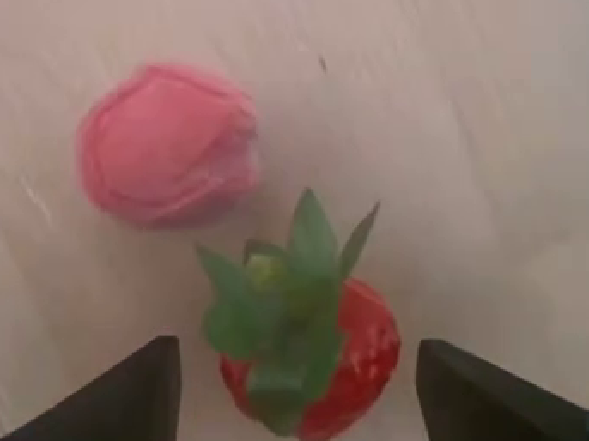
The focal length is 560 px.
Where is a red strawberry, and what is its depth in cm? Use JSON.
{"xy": [299, 326], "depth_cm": 10.5}
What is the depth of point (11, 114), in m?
0.109
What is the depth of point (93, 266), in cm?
11.2
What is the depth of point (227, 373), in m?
0.108
